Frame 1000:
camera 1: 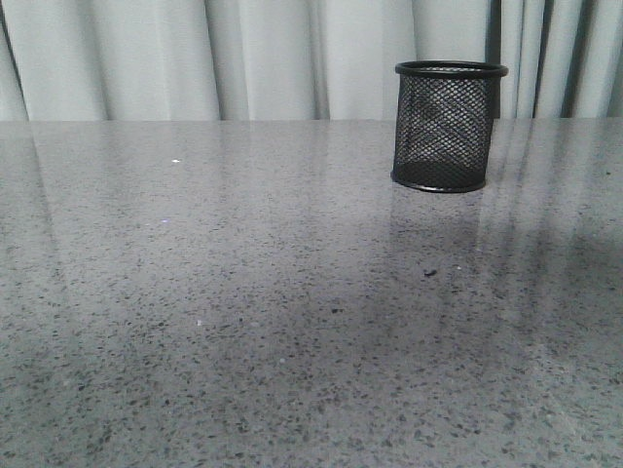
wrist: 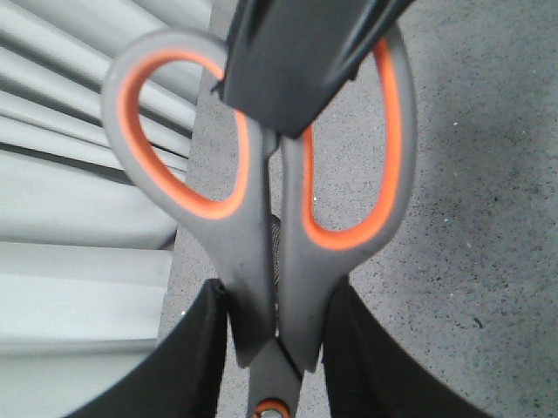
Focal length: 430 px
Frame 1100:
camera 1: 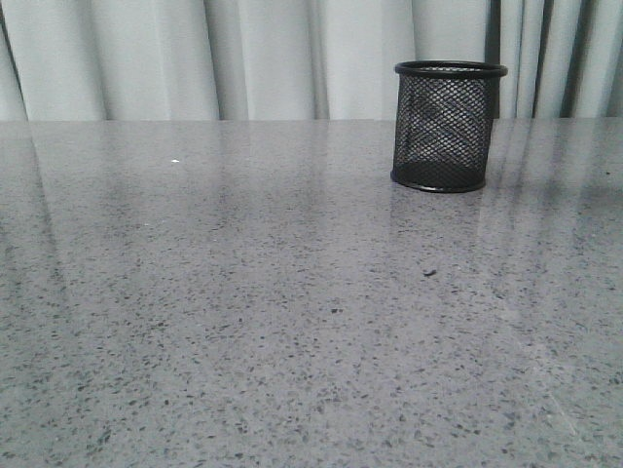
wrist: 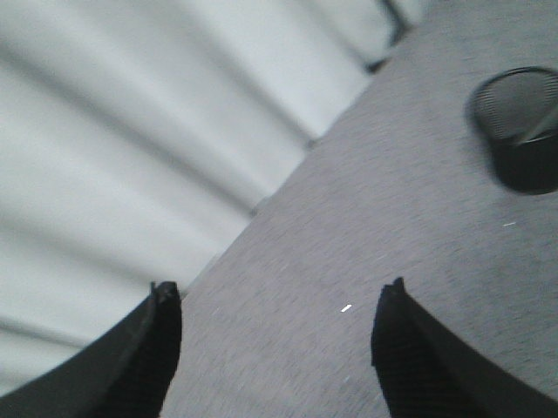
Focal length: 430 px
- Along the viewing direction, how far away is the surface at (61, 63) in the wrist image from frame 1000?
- 59 centimetres
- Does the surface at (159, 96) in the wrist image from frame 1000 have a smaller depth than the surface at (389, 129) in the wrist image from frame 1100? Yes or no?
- no
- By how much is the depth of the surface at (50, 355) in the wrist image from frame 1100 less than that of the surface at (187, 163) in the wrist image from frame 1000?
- 18 centimetres
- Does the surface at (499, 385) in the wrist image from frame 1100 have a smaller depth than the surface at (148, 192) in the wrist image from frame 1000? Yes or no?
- yes
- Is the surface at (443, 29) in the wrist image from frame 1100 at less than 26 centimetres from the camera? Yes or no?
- no
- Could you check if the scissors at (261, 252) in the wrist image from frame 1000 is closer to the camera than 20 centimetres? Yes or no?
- yes
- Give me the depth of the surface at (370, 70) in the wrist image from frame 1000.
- 51 centimetres
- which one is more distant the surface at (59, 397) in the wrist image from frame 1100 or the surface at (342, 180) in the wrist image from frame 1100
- the surface at (342, 180) in the wrist image from frame 1100
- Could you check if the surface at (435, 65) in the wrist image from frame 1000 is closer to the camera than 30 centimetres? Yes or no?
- no
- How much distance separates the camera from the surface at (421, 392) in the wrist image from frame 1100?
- 8 centimetres
